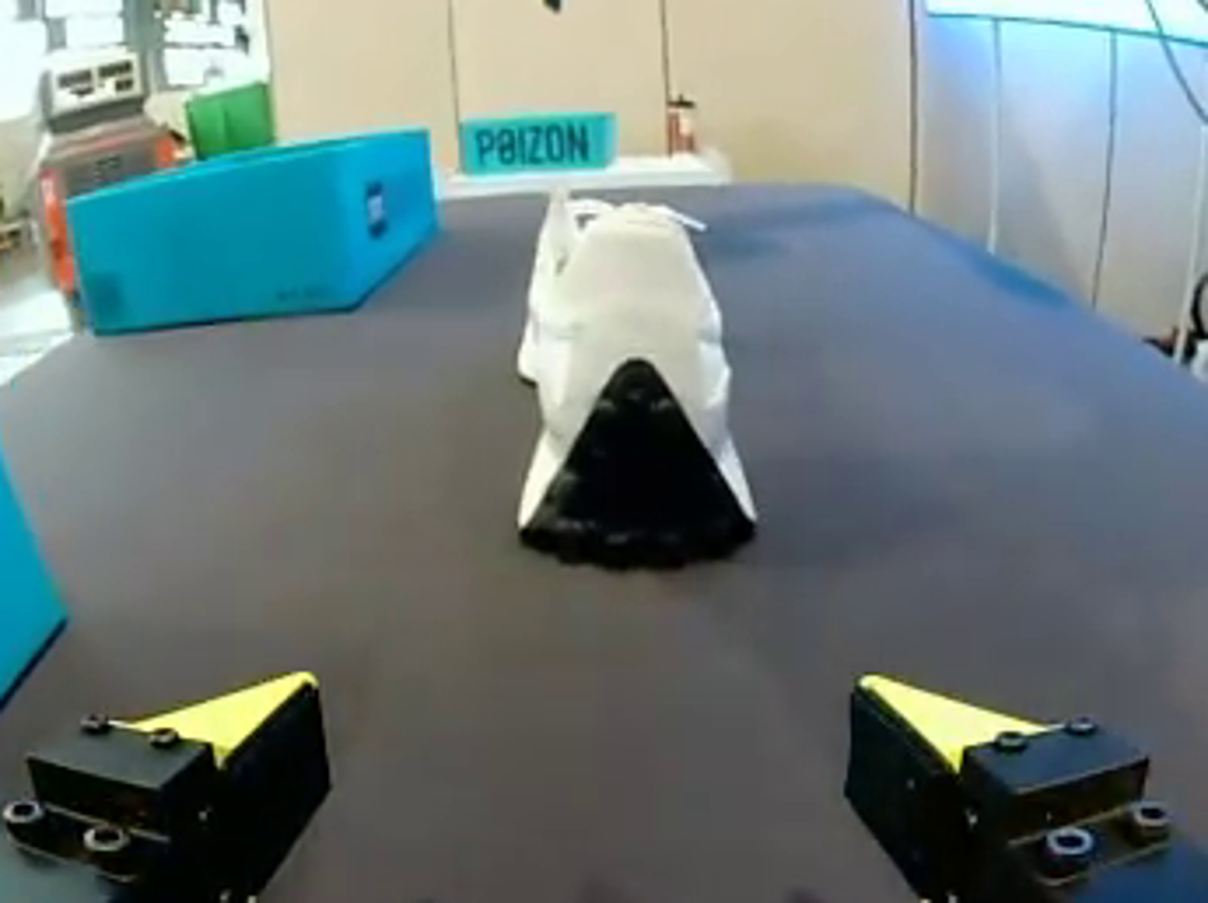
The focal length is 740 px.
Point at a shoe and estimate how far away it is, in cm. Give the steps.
Location: (635, 481)
Edges: (637, 204), (637, 565)
Apparent size = 565 - 204 = 361 px
Actual size: about 12.9 cm
Depth = focal length * actual size / apparent size = 740 * 12.9 / 361 = 26.4 cm
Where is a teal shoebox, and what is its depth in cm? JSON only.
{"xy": [274, 232], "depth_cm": 58.3}
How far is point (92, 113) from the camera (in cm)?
292.5
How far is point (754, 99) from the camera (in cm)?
220.3
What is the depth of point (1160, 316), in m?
2.208
